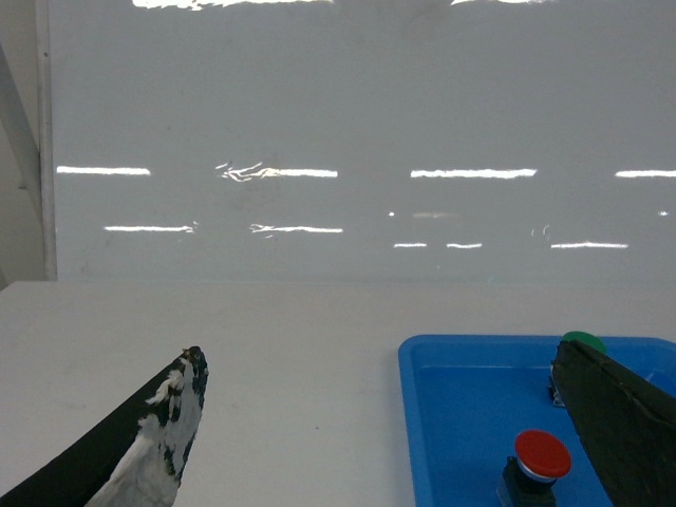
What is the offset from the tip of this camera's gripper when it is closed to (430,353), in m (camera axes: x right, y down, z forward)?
(0.088, 0.083, 0.392)

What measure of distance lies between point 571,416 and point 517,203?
0.618 metres

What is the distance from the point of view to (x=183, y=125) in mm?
661

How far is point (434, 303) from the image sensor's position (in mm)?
620

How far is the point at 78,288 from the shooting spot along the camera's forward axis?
664mm

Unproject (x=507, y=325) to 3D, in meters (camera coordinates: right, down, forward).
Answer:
(0.216, 0.086, 0.570)

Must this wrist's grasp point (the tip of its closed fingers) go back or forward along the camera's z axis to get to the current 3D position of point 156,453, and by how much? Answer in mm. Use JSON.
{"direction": "back", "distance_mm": 25}

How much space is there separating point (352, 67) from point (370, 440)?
52.4 cm

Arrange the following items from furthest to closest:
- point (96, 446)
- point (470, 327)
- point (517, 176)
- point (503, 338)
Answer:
point (517, 176), point (470, 327), point (503, 338), point (96, 446)

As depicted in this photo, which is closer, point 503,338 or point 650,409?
point 650,409

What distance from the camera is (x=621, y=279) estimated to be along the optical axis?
67.0 centimetres

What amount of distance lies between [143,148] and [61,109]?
13.9 cm

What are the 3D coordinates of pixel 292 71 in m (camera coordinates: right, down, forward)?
(-0.083, -0.291, 0.646)

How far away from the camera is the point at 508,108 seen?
2.112ft

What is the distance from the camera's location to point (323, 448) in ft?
1.329

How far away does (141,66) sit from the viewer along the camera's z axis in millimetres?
651

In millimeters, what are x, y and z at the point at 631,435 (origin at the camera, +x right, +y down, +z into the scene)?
(53, 33, 79)

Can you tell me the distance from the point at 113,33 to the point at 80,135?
0.539ft

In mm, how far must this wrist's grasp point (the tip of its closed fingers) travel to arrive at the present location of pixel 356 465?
331

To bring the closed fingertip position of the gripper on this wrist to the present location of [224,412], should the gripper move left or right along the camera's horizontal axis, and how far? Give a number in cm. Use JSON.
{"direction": "left", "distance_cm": 13.7}

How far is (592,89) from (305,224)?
0.481 metres

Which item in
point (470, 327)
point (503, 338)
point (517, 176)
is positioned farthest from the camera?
point (517, 176)

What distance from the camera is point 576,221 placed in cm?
66.3

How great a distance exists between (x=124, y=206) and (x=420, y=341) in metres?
0.512

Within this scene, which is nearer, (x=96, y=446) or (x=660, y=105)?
(x=96, y=446)

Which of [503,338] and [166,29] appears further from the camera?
[166,29]

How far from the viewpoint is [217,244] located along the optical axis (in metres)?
0.682
